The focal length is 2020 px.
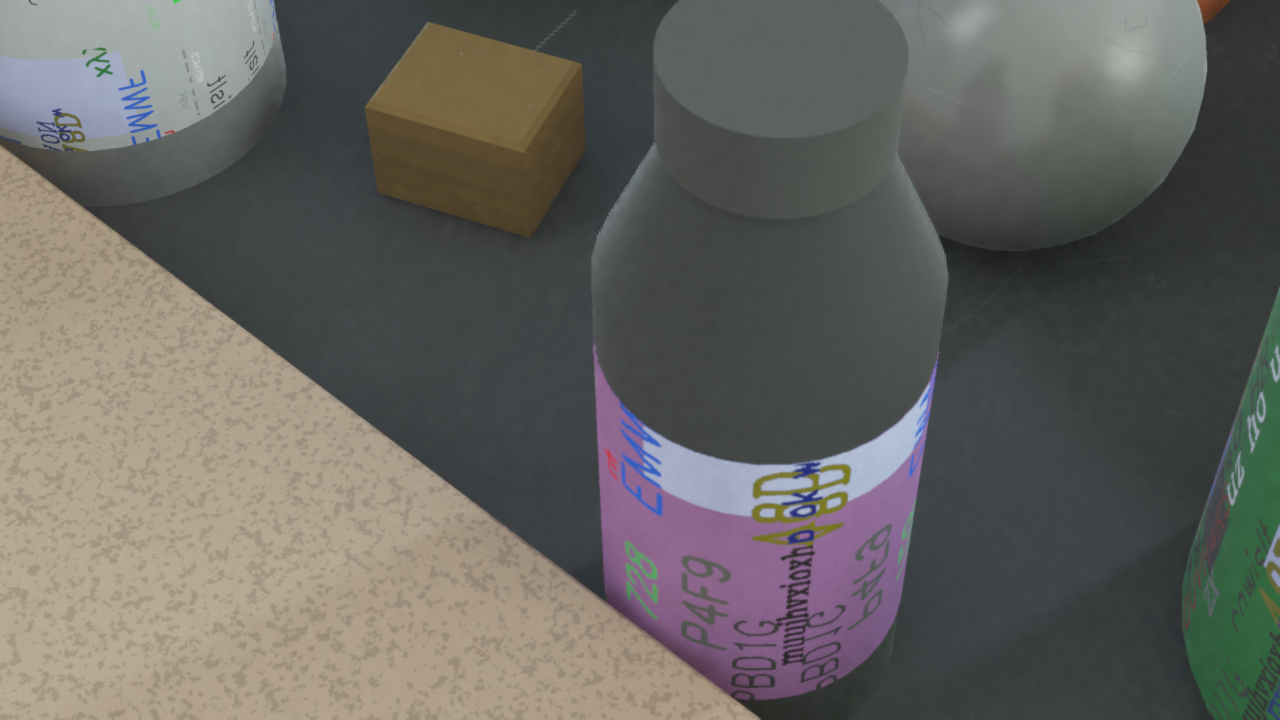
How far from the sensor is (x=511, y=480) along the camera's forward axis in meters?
0.350

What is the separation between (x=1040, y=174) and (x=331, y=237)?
13.5cm

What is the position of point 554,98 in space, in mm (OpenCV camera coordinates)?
(-16, -49, 377)

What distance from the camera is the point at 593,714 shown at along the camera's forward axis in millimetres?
288

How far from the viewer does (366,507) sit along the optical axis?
31.2 cm

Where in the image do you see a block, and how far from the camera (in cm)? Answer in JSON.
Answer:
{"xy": [477, 128], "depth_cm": 37.1}

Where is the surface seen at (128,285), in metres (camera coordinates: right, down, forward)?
(-0.087, -0.013, 0.343)

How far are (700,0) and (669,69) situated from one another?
0.042 ft

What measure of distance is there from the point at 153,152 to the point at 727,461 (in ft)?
0.566

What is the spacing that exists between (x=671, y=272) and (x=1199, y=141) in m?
0.191

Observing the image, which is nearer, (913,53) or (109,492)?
(109,492)

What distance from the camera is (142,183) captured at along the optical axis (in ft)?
1.284

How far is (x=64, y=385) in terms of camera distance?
32.9 cm

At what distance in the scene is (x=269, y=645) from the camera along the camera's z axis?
0.971 feet

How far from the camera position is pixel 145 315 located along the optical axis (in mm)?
338

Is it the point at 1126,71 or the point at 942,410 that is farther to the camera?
the point at 942,410

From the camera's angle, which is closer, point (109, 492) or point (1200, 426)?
point (109, 492)

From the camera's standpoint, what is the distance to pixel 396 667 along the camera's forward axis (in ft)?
0.962
